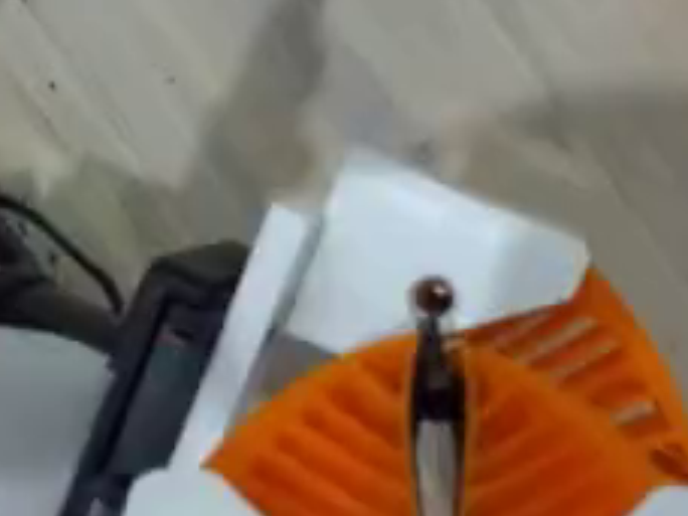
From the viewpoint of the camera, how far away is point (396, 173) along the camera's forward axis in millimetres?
220

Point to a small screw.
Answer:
[433,303]

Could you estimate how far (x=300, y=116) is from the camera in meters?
0.409

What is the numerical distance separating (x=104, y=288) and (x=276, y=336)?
0.719 ft

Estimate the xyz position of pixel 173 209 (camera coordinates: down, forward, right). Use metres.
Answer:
(-0.018, 0.424, -0.064)

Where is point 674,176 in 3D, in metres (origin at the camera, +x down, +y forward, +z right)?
(-0.029, 0.382, 0.116)

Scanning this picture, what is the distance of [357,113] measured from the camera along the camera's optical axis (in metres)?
0.404

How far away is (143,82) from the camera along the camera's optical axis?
421 millimetres

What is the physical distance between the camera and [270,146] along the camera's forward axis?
1.355ft

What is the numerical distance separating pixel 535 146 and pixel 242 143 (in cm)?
10.8

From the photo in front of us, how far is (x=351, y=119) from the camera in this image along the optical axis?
15.94 inches

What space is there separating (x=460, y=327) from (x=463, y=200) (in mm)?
25

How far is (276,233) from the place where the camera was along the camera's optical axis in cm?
21.2

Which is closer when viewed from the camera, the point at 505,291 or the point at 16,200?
the point at 505,291

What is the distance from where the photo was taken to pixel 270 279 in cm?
21.2

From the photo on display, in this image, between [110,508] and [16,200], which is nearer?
[110,508]

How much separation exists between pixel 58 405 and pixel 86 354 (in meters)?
0.012
